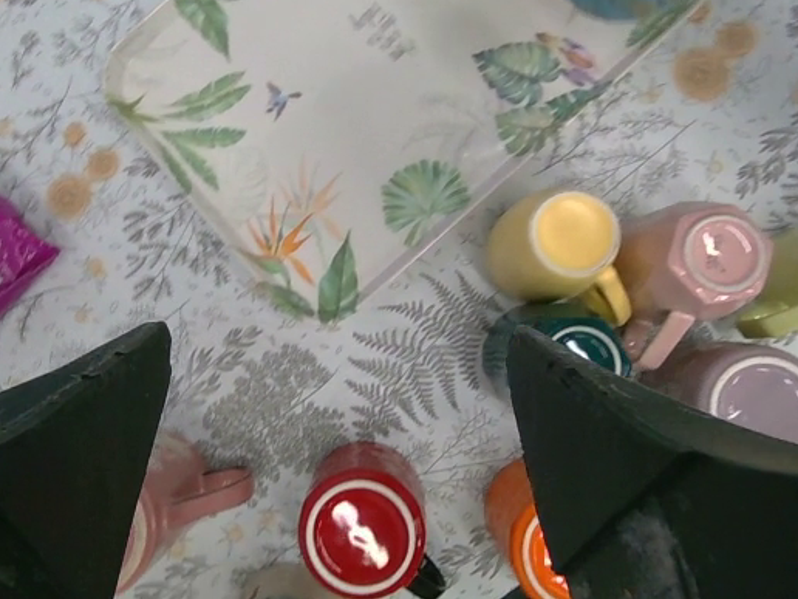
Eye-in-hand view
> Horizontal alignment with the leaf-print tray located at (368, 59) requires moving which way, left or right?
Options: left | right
right
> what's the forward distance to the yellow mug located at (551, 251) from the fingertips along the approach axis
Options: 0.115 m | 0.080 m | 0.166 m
0.166 m
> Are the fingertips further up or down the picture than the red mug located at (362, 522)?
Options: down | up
up
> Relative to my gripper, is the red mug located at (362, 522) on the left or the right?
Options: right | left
right
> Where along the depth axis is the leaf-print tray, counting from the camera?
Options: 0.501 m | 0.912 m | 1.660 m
0.501 m
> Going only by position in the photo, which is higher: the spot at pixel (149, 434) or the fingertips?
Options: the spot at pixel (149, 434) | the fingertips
the fingertips
